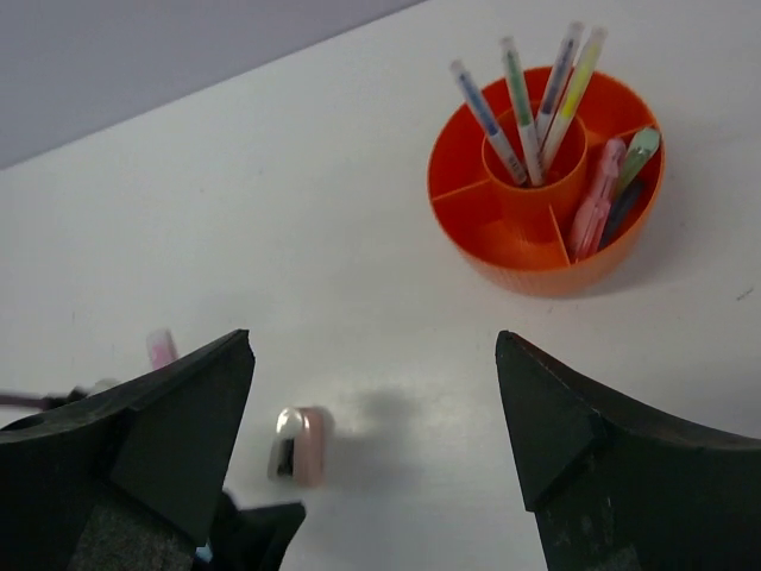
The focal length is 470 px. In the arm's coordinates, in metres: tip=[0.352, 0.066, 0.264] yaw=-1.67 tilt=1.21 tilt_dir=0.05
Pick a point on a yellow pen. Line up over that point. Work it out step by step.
Yellow pen: pixel (590, 52)
Going straight down, the gripper lands at: (503, 395)
Error right in the image: about 0.084 m
Error up in the image: about 0.158 m
Image right, in the arm's axes = (cos(yaw), sin(yaw)) = (cos(-1.67), sin(-1.67)) = (-0.099, -0.995)
Image up, in the arm's axes = (-sin(yaw), cos(yaw)) = (0.995, -0.099)
Move = error right * image right + error up * image up = 0.084 * (-0.099, -0.995) + 0.158 * (0.995, -0.099) = (0.149, -0.099) m
Goal = tip + move = (0.352, 0.066) + (0.149, -0.099) = (0.501, -0.033) m
Length of the move = sqrt(0.149^2 + (-0.099)^2) = 0.179 m
Already lined up (within 0.02 m)? 0.179 >= 0.02, so no
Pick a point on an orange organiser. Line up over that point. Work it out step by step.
Orange organiser: pixel (490, 238)
Going straight down, the gripper lands at: (503, 395)
Error right in the image: about 0.003 m
Error up in the image: about 0.120 m
Image right, in the arm's axes = (cos(yaw), sin(yaw)) = (cos(-1.67), sin(-1.67)) = (-0.099, -0.995)
Image up, in the arm's axes = (-sin(yaw), cos(yaw)) = (0.995, -0.099)
Move = error right * image right + error up * image up = 0.003 * (-0.099, -0.995) + 0.120 * (0.995, -0.099) = (0.119, -0.015) m
Goal = tip + move = (0.352, 0.066) + (0.119, -0.015) = (0.471, 0.051) m
Length of the move = sqrt(0.119^2 + (-0.015)^2) = 0.120 m
Already lined up (within 0.02 m)? 0.120 >= 0.02, so no
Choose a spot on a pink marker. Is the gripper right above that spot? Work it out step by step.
Pink marker: pixel (162, 351)
Going straight down, the gripper lands at: (503, 395)
Error right in the image: about -0.345 m
Error up in the image: about 0.051 m
Image right, in the arm's axes = (cos(yaw), sin(yaw)) = (cos(-1.67), sin(-1.67)) = (-0.099, -0.995)
Image up, in the arm's axes = (-sin(yaw), cos(yaw)) = (0.995, -0.099)
Move = error right * image right + error up * image up = -0.345 * (-0.099, -0.995) + 0.051 * (0.995, -0.099) = (0.085, 0.338) m
Goal = tip + move = (0.352, 0.066) + (0.085, 0.338) = (0.437, 0.404) m
Length of the move = sqrt(0.085^2 + 0.338^2) = 0.349 m
Lined up (within 0.02 m)? 0.349 >= 0.02, so no
